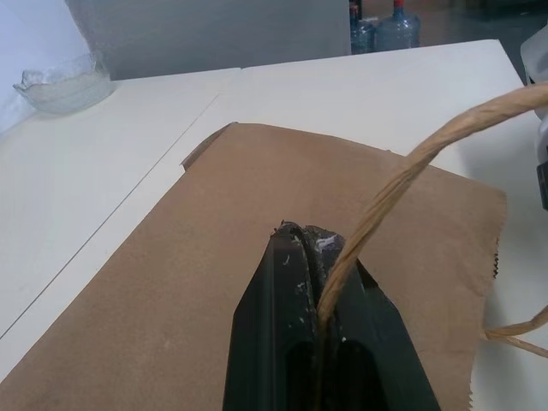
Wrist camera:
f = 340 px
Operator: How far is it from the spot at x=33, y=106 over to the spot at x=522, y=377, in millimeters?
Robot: 730 millimeters.
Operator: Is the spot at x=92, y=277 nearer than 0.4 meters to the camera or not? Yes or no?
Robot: Yes.
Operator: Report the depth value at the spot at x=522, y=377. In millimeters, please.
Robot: 152 millimeters.
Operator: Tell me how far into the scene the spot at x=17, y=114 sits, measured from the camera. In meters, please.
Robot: 0.601 meters.
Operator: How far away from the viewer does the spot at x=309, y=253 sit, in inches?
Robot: 2.9 inches.
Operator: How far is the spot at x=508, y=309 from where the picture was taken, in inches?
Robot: 6.4 inches.
